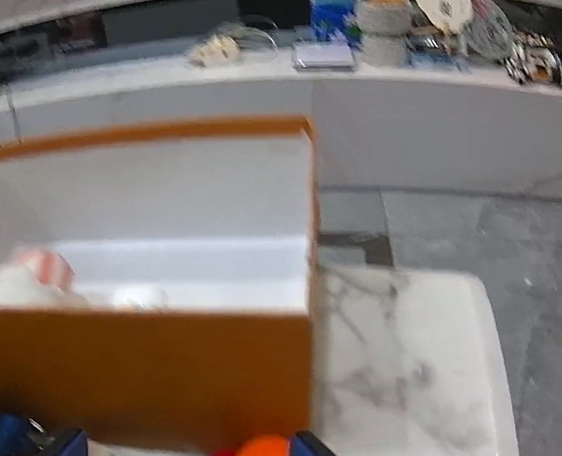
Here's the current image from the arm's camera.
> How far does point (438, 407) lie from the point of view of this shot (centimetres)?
30.3 centimetres.
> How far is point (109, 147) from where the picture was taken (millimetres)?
400 millimetres.
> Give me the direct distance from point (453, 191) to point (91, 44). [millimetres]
1122 millimetres.
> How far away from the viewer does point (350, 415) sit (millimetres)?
302 millimetres.
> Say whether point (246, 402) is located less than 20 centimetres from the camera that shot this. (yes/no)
No.
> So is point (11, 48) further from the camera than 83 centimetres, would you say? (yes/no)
Yes.
